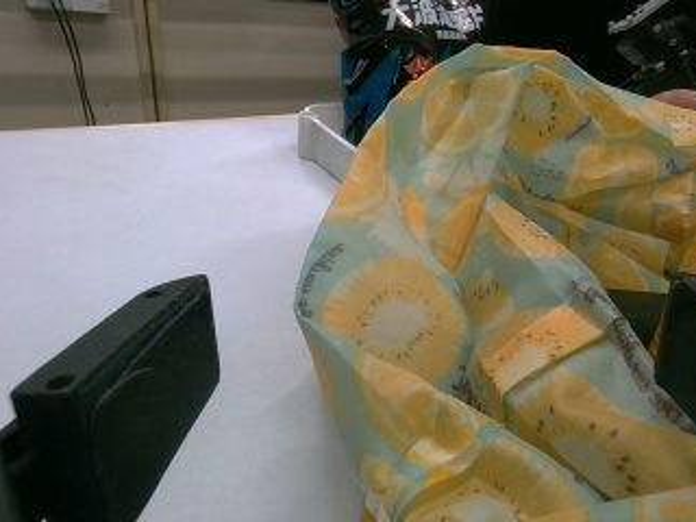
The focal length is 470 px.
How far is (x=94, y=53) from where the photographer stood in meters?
1.277

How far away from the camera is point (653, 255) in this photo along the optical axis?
0.217m

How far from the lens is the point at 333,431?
18.7cm

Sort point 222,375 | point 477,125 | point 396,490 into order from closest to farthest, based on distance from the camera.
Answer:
point 396,490
point 477,125
point 222,375

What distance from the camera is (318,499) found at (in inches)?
6.47

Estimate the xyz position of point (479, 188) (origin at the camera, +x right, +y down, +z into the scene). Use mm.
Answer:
(51, -28, 180)

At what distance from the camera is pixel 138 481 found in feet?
0.225

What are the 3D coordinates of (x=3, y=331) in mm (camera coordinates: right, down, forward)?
(-147, 30, 215)

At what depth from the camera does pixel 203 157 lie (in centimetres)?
38.7

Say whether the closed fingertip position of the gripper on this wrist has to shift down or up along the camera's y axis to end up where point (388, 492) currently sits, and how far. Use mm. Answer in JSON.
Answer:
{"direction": "down", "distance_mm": 49}

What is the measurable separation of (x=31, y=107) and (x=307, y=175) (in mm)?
1209

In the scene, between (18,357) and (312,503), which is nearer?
(312,503)

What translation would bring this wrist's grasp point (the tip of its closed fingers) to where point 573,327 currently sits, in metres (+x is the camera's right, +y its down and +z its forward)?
(0.041, 0.010, 0.011)

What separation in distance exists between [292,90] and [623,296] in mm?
1654

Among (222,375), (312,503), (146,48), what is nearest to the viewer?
(312,503)

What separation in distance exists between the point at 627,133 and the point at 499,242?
10.6cm

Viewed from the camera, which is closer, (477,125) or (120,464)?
(120,464)

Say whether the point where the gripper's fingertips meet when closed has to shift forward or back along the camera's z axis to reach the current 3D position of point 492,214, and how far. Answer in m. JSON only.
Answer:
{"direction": "forward", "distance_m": 0.059}

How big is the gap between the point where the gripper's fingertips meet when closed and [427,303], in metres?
0.041

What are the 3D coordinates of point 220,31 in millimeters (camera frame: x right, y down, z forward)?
(-379, -690, 1452)

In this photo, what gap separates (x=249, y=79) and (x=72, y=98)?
0.516 meters

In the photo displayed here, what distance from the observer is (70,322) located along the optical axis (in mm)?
223

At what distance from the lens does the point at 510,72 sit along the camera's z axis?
0.185 meters

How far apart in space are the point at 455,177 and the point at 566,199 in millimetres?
68

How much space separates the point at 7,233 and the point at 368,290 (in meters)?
0.232

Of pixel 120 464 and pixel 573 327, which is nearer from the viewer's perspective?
pixel 120 464

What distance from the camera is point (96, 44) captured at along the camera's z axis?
4.160 feet
